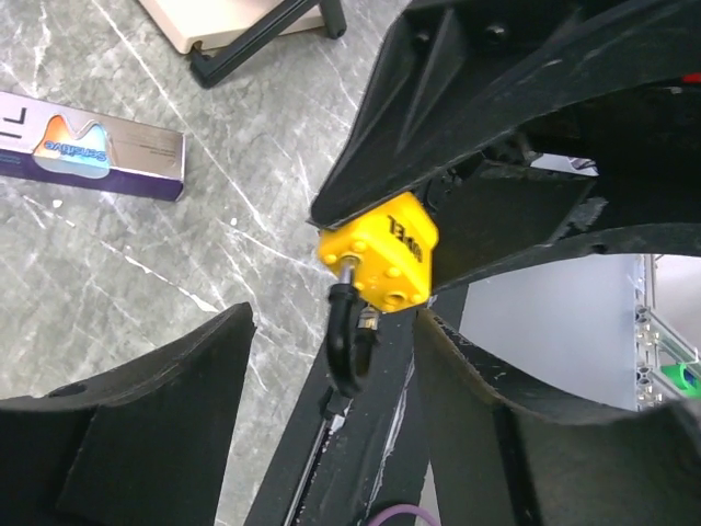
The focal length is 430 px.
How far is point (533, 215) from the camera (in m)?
0.161
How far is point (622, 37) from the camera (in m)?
0.091
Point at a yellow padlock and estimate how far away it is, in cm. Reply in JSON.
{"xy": [392, 240], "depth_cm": 14.6}
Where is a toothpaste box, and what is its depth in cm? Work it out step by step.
Pixel: (52, 143)
Endpoints: (84, 186), (96, 114)
Size in the image = sqrt((96 - 84)^2 + (186 - 114)^2) = 73 px
True size ≈ 5.8 cm
Depth = focal length * true size / size in the image = 430 * 5.8 / 73 = 34.2 cm
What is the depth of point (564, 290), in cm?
67.2
